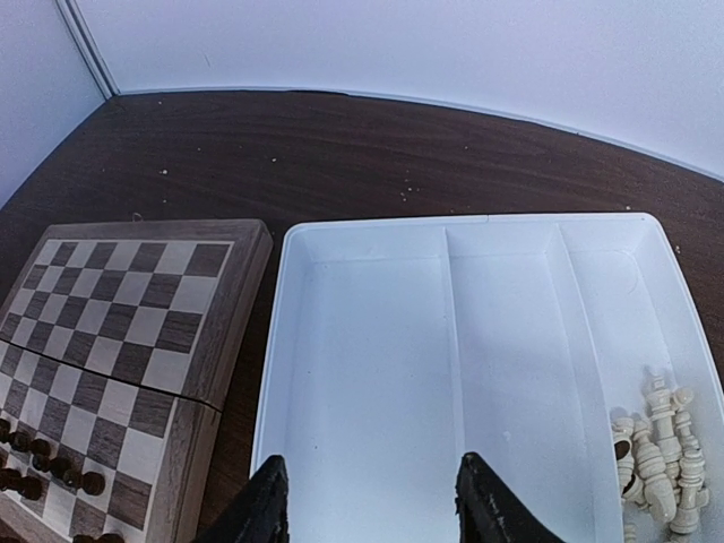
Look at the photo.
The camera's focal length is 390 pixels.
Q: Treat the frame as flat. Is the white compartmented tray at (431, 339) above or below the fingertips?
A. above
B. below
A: A. above
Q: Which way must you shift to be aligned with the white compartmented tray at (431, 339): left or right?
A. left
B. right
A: B. right
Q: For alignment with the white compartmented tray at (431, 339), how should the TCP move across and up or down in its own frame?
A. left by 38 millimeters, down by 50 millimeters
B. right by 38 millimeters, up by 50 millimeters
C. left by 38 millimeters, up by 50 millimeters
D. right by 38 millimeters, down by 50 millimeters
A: D. right by 38 millimeters, down by 50 millimeters
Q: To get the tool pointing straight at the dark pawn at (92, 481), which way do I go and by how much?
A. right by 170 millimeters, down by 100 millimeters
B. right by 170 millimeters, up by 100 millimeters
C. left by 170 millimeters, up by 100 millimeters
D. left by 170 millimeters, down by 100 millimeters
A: D. left by 170 millimeters, down by 100 millimeters
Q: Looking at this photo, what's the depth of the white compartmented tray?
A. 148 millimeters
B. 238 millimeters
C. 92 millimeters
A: B. 238 millimeters
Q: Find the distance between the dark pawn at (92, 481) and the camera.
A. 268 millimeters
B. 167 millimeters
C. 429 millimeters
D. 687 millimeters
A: B. 167 millimeters
